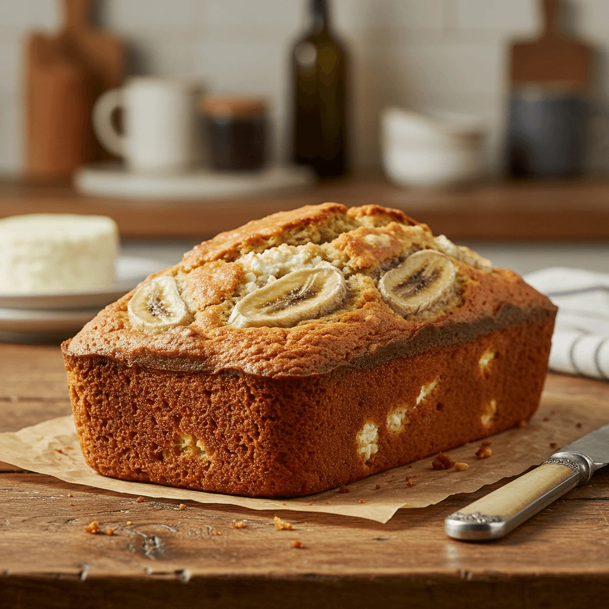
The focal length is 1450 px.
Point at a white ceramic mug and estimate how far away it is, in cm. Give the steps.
Pixel: (150, 124)
Edges: (96, 103), (195, 141)
Apparent size = sqrt((195 - 96)^2 + (141 - 103)^2) = 106 px
Physical size: about 11.1 cm
Depth = focal length * physical size / apparent size = 1450 * 11.1 / 106 = 151.8 cm
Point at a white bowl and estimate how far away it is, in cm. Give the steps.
Pixel: (430, 148)
Edges: (382, 142), (480, 155)
Apparent size = sqrt((480 - 382)^2 + (155 - 142)^2) = 99 px
Physical size: about 9.9 cm
Depth = focal length * physical size / apparent size = 1450 * 9.9 / 99 = 145.0 cm
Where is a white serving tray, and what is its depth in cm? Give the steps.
Pixel: (187, 182)
Edges: (74, 182), (313, 182)
Apparent size = 313 - 74 = 239 px
Physical size: about 23.3 cm
Depth = focal length * physical size / apparent size = 1450 * 23.3 / 239 = 141.4 cm
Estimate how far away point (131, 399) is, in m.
0.727
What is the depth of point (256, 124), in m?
1.472
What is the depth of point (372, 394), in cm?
73.0
